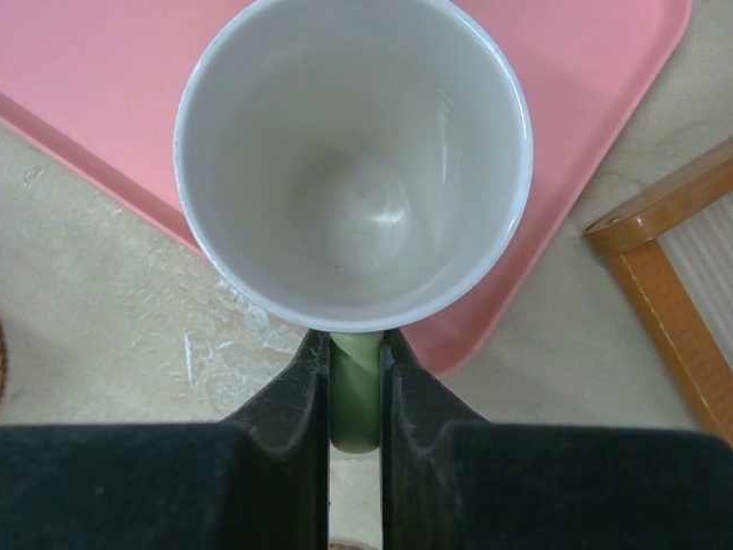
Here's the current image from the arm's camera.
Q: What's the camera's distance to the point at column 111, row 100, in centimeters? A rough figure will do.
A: I'd estimate 21 cm.
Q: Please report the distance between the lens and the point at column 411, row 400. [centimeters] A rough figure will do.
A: 9 cm or so.
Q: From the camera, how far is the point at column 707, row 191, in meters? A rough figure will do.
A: Somewhere near 0.18 m.
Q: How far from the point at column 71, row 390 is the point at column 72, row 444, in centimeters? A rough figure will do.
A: Close to 21 cm.
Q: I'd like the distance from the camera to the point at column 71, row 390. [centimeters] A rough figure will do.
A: Approximately 21 cm.
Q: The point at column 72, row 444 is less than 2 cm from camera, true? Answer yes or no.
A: No.
